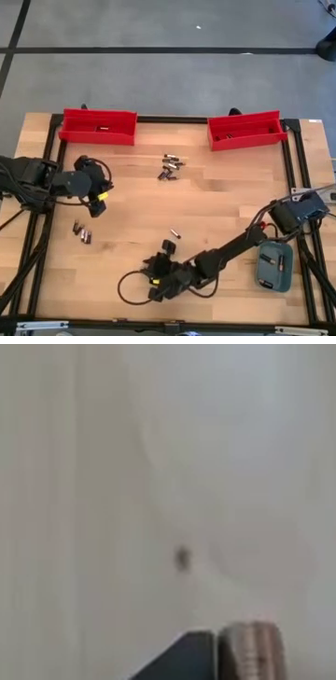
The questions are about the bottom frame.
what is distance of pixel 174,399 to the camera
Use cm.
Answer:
13.5 centimetres.
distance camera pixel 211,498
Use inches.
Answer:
4.7 inches.
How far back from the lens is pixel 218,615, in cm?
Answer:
10.6 centimetres.
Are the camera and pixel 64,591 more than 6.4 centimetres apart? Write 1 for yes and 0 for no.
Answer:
1
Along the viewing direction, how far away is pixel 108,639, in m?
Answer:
0.106 metres.
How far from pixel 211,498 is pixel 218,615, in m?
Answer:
0.022 metres.
